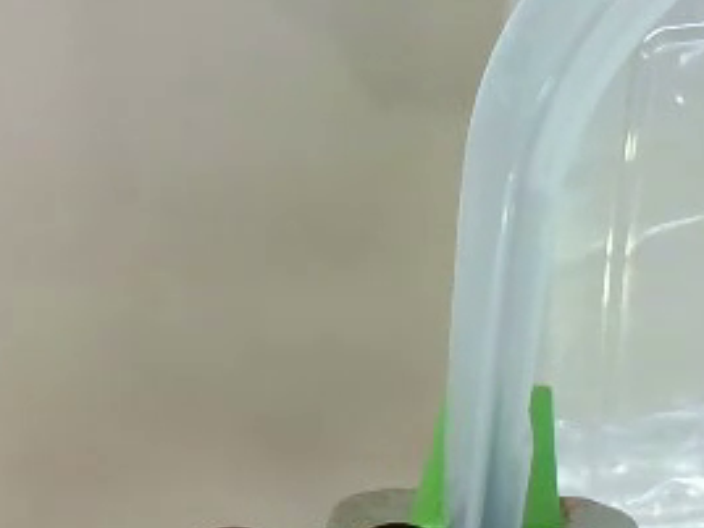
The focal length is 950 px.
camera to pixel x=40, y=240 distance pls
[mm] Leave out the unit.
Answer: 353
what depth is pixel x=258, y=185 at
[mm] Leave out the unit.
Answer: 344
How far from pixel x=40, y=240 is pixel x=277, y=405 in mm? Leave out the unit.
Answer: 113
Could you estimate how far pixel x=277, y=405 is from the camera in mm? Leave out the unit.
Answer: 377
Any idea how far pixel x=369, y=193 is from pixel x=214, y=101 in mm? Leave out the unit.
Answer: 65
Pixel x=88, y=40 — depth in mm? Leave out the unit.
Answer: 326
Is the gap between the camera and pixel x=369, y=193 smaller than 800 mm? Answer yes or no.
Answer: yes
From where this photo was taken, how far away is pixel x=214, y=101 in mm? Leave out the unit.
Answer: 333
